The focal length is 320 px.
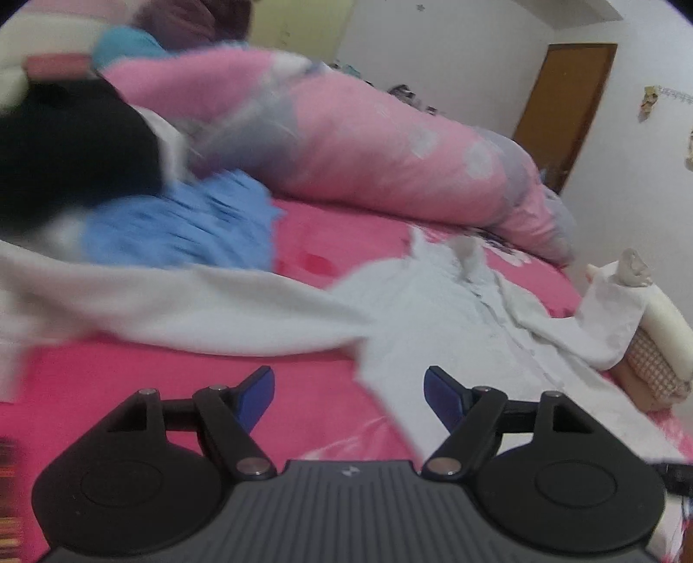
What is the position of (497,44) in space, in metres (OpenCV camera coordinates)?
(1.121, -1.906, 1.683)

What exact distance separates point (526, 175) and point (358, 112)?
50.3 cm

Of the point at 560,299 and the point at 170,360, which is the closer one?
the point at 170,360

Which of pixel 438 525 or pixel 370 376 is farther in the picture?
pixel 370 376

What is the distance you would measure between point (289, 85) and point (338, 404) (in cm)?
49.1

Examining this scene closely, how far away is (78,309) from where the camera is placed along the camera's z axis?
0.182 m

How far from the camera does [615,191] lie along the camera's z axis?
1.230 meters

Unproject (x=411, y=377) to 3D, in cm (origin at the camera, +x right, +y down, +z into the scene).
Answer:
(5.6, 7.1, 28.1)

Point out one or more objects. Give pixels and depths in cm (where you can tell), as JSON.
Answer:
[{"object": "blue garment", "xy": [191, 225], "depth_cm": 29.1}, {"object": "rolled pink quilt", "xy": [368, 143], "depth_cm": 51.4}, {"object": "bare pink bed sheet", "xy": [173, 390], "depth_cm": 19.5}, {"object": "black garment", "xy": [74, 147]}]

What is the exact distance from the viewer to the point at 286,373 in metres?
0.248

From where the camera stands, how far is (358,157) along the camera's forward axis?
516 mm

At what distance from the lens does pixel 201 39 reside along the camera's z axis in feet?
1.636

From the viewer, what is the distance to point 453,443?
0.222ft

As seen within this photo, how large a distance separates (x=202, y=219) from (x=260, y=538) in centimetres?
32.6

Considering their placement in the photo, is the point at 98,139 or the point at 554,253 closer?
the point at 98,139

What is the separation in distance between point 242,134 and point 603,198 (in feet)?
5.972

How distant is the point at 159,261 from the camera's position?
24.5 cm

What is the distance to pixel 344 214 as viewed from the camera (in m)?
0.571
